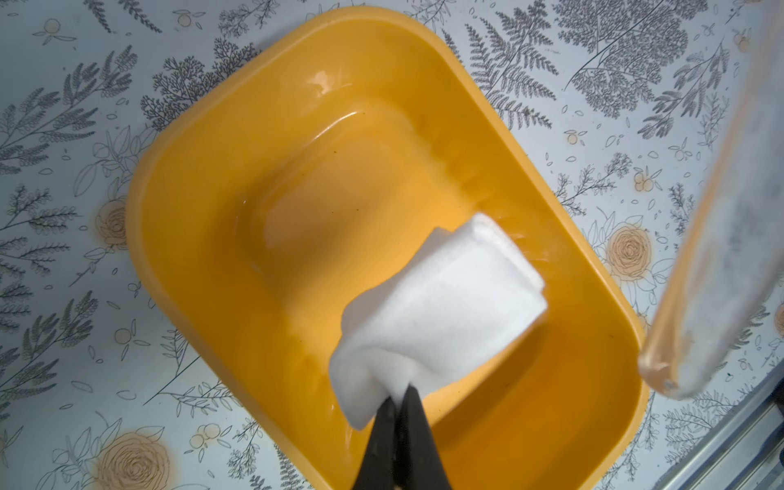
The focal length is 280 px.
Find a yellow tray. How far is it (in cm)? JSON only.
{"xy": [347, 147], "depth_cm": 18.3}
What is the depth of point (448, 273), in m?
0.079
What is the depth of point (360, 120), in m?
0.183
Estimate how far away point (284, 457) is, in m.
0.182
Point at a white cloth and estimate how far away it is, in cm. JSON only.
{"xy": [458, 281], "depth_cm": 8.0}
